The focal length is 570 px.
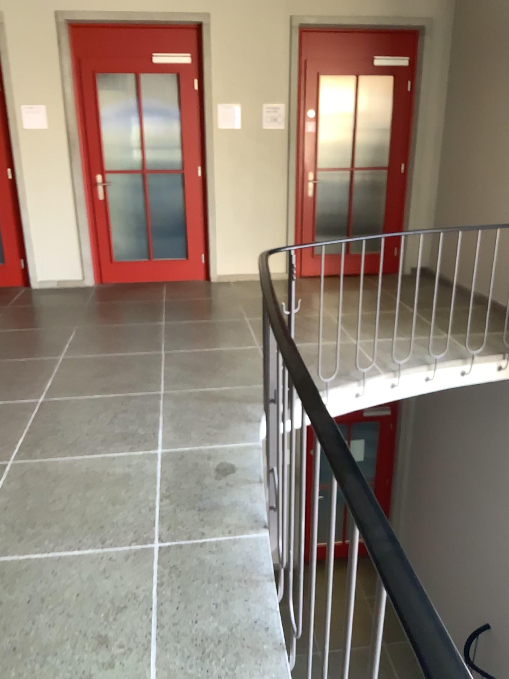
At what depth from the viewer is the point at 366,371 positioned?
12.4 feet

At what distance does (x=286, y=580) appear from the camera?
5.46ft

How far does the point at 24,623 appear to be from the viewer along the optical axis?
5.94 feet

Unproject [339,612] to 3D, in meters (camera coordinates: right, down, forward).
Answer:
(0.16, 0.51, 1.06)

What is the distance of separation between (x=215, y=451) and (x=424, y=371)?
1737 millimetres

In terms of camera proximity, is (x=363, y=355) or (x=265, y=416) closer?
(x=265, y=416)

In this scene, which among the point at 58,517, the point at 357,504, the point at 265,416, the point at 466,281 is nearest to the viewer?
the point at 357,504

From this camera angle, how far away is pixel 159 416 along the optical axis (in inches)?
122

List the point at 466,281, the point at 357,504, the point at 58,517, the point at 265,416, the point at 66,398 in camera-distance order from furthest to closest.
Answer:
the point at 466,281
the point at 66,398
the point at 58,517
the point at 265,416
the point at 357,504

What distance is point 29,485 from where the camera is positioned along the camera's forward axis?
2508 mm

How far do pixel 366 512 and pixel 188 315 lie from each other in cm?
405

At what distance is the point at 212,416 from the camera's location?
3.10m

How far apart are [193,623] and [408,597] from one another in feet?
4.23

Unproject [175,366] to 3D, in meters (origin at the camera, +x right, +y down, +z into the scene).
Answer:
(-0.53, 0.19, 3.77)

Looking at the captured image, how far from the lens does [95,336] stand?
4309 mm

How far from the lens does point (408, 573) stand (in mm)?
740

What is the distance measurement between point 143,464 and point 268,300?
98cm

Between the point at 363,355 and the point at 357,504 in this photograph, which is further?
the point at 363,355

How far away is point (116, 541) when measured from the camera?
7.11ft

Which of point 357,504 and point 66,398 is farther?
point 66,398

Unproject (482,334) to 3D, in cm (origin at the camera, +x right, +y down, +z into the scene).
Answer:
(148, -2, 373)

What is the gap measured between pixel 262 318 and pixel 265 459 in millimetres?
715

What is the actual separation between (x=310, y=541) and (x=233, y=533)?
1.00 m
